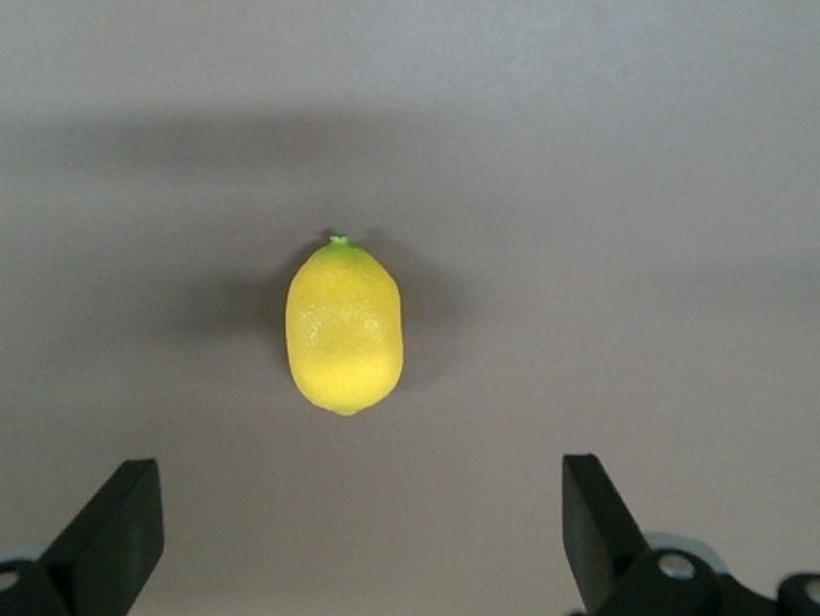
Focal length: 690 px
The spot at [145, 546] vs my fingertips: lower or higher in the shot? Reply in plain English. In the shot, the spot at [145, 546] appears lower than the fingertips.
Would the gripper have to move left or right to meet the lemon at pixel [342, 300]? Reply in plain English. To bring the tool in line with the lemon at pixel [342, 300], nudge it left.
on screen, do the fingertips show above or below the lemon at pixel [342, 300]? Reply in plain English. In the image, the fingertips are below the lemon at pixel [342, 300].
